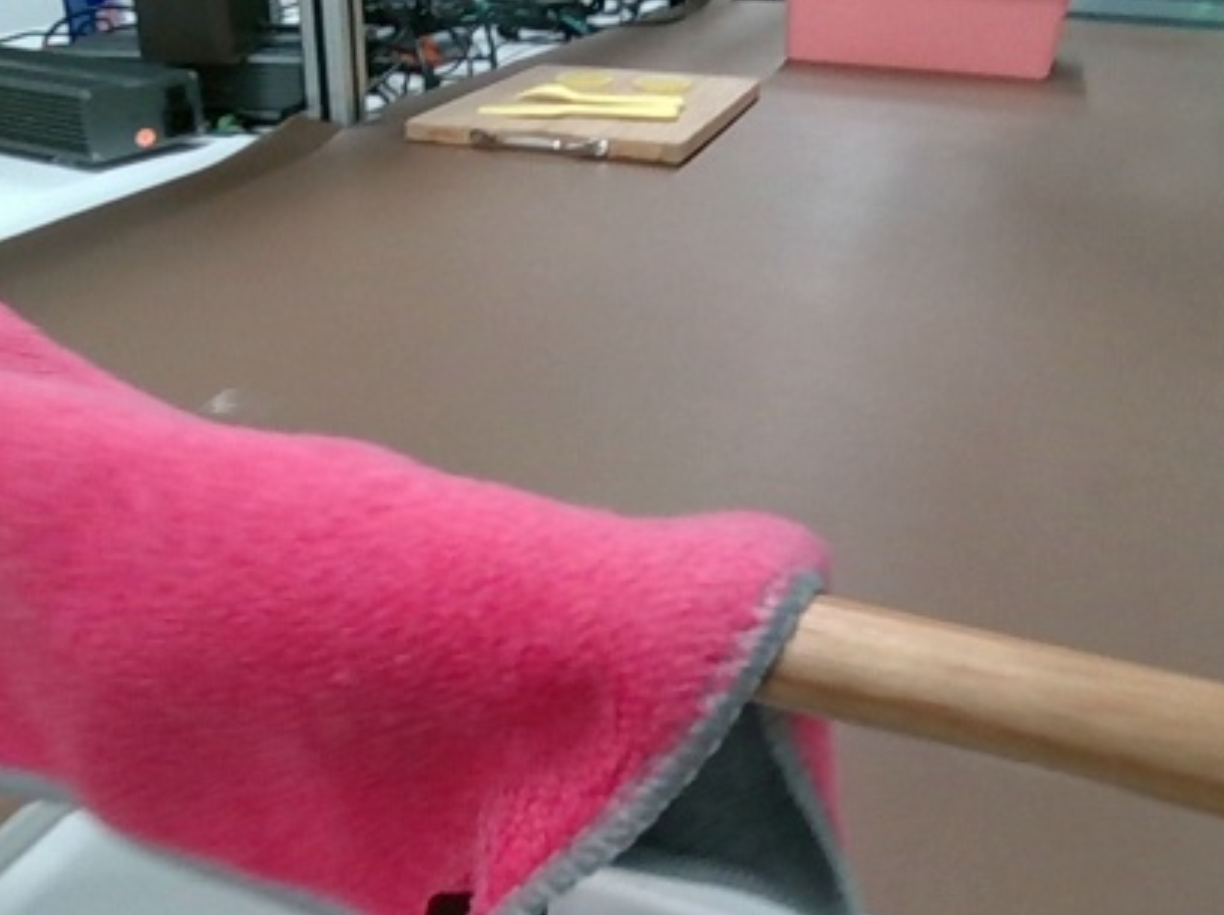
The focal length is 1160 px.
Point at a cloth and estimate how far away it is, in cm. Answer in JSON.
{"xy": [345, 674], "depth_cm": 15.5}
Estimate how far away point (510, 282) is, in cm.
66.8
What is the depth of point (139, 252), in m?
0.712
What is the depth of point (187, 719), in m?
0.165
